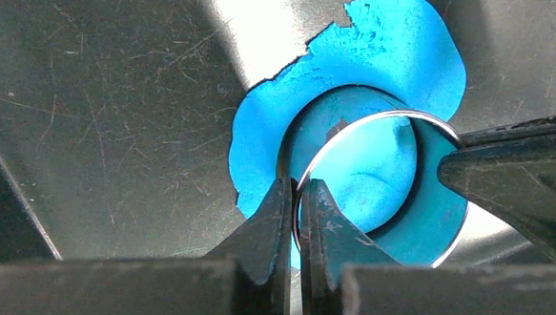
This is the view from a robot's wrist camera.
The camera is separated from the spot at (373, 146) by 15.5 cm.
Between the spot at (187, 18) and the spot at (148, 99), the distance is 2.9 cm.
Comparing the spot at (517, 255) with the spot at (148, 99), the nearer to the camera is the spot at (148, 99).
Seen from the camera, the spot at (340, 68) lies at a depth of 14.2 cm.
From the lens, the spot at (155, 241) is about 15.7 cm away.
